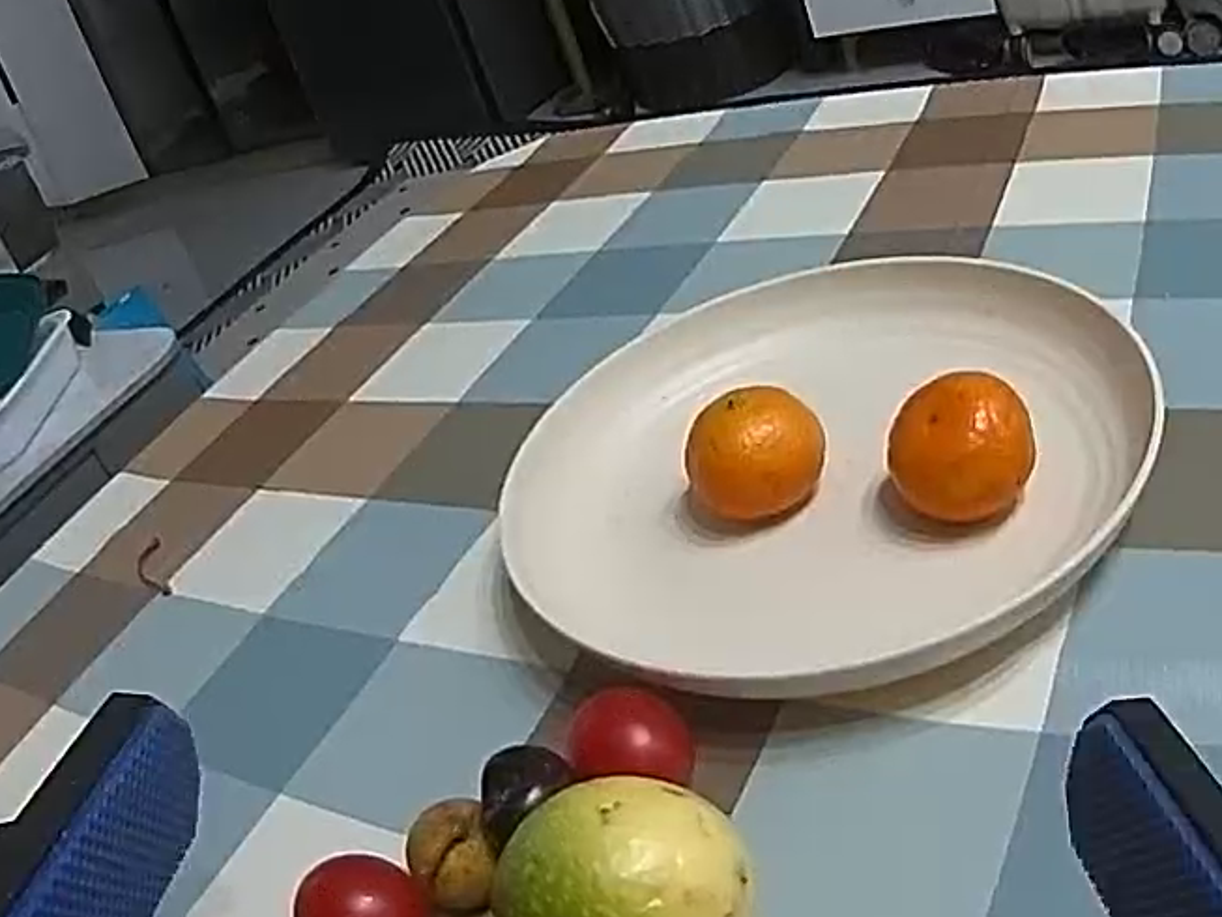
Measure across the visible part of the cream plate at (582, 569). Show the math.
Real span ≈ 20.0 cm
Edge pixels: (502, 564), (1165, 399)
Apparent span = √((1165 − 502)² + (564 − 399)²) = 683 px
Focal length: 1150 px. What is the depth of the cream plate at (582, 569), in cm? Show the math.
Distance from the camera = focal length × real span / apparent span = 1150 × 20.0 / 683 = 33.7 cm
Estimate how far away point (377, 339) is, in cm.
56.7
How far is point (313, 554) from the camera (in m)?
0.42
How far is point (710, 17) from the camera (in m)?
2.24
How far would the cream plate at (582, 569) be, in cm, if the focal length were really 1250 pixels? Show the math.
Distance from the camera = focal length × real span / apparent span = 1250 × 20.0 / 683 = 36.6 cm
